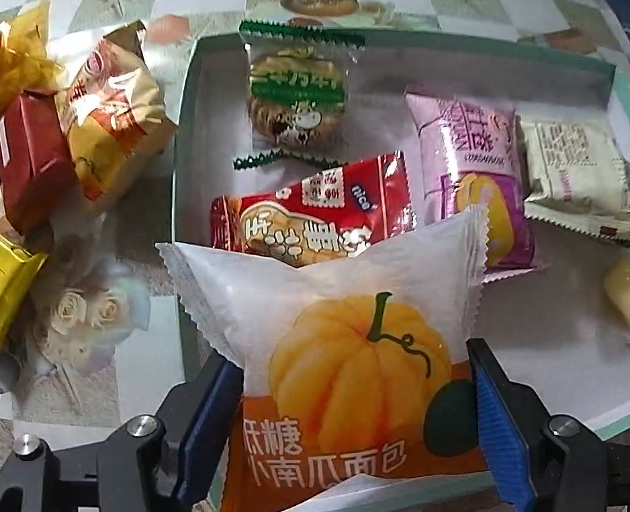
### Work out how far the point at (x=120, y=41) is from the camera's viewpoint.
Its depth is about 18.4cm.

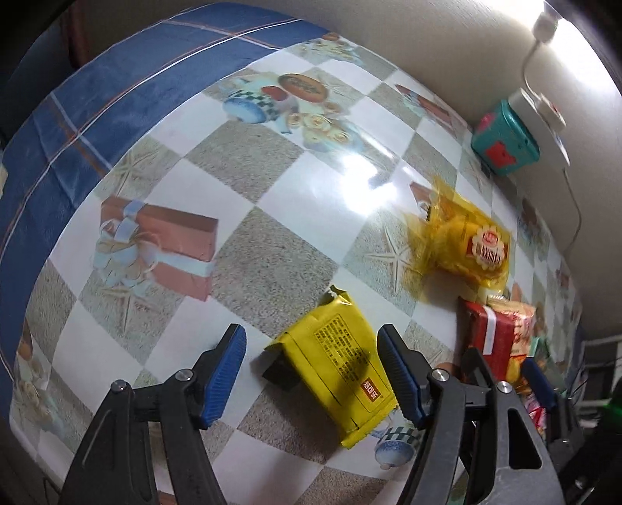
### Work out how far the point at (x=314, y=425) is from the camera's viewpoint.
Its depth is about 12.7cm.

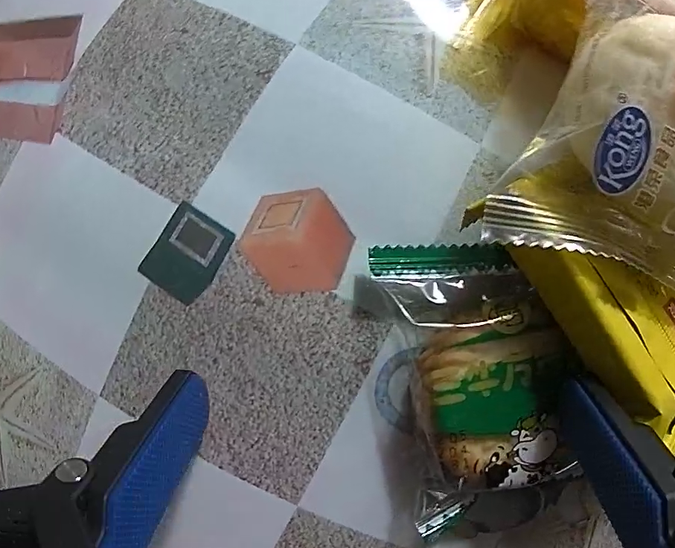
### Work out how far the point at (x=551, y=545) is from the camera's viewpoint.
Its depth is about 12.8cm.

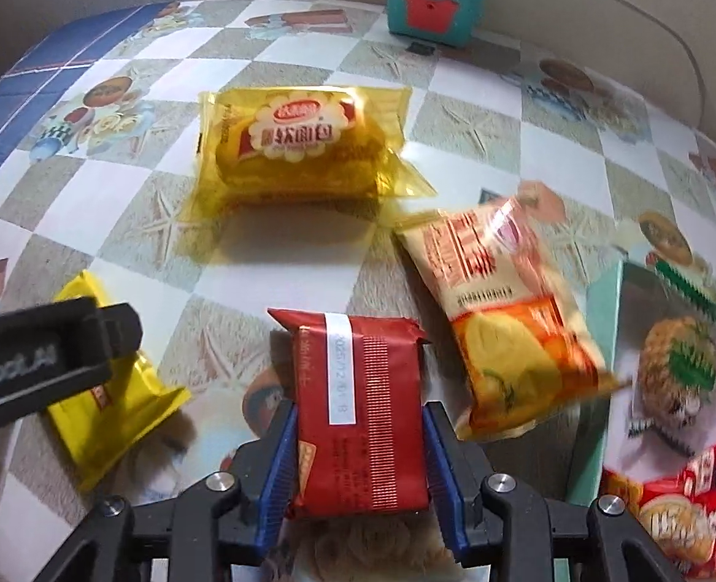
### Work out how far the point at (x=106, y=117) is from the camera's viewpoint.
Its depth is about 21.4cm.

